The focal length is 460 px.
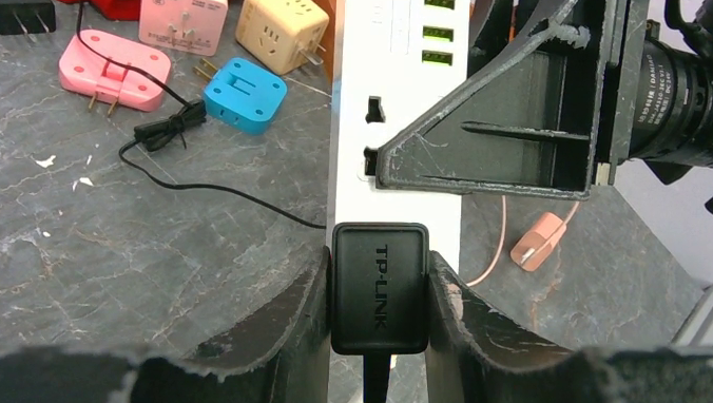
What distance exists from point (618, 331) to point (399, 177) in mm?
391

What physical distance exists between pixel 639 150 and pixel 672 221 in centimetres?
47.1

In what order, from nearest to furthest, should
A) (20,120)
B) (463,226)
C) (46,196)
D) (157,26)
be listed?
(46,196) < (20,120) < (157,26) < (463,226)

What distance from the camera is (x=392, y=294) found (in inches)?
4.12

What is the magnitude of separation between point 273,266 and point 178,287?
2.44 inches

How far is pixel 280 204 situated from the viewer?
1.146 feet

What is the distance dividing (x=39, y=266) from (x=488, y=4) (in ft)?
0.89

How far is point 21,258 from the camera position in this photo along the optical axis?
257 millimetres

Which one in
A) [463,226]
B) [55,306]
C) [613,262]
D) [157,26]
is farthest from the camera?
[613,262]

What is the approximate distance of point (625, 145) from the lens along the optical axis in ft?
0.57

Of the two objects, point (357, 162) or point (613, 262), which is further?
point (613, 262)

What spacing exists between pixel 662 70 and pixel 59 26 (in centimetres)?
40.2

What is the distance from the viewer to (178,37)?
38.4 centimetres

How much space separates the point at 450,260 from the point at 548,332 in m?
0.28

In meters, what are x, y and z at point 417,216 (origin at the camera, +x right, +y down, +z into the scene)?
(0.022, 0.006, 0.164)

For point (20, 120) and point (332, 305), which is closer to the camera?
point (332, 305)

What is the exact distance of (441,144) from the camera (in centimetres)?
16.4

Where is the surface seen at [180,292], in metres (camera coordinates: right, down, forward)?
(-0.106, 0.055, 0.282)

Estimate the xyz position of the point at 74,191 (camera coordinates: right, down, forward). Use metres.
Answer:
(-0.173, -0.006, 0.290)

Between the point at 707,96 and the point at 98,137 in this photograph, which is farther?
the point at 98,137

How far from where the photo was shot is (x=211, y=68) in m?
0.39

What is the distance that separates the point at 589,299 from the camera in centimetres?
44.1

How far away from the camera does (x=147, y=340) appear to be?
0.26 m
